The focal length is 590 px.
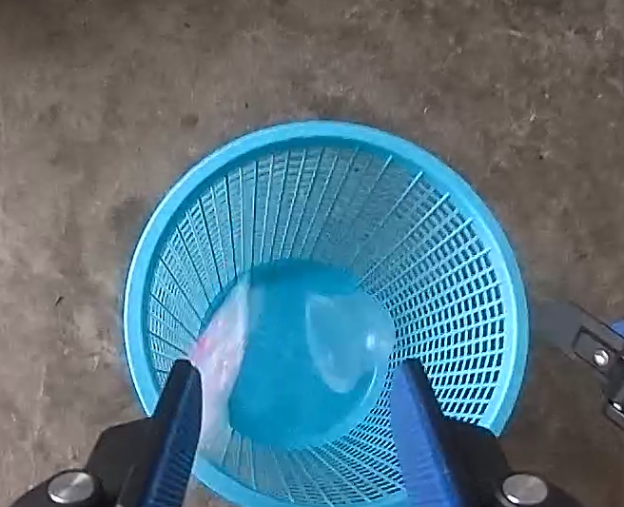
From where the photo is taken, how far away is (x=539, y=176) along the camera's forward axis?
2.144 feet

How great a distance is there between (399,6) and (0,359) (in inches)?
24.10

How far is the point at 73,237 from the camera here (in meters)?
0.534

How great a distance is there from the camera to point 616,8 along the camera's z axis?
78.7cm

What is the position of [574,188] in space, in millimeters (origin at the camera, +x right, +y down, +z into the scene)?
(319, -77, 659)

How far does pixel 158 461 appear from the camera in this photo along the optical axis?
0.097 metres

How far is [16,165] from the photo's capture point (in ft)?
1.780

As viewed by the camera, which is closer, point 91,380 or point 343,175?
point 343,175

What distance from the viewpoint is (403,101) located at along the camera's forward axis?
2.123ft

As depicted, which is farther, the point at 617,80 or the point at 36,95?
the point at 617,80

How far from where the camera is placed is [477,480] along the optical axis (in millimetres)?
89

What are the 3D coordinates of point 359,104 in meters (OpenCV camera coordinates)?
(0.053, -0.165, 0.634)

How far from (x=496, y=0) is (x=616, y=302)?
432 millimetres

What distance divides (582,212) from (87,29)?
62.1 centimetres

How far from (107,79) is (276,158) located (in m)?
0.311

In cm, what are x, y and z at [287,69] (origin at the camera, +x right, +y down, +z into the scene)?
(-2.6, -20.4, 63.0)

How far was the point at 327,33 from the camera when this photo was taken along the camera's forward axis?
0.656 m

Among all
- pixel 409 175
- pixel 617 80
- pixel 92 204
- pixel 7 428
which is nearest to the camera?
pixel 409 175

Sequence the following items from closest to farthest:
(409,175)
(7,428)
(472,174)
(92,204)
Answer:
(409,175), (7,428), (92,204), (472,174)

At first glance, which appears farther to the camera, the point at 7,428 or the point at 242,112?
the point at 242,112

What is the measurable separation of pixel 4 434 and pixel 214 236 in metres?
0.285

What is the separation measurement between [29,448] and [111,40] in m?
0.442

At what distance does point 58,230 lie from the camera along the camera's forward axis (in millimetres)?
533
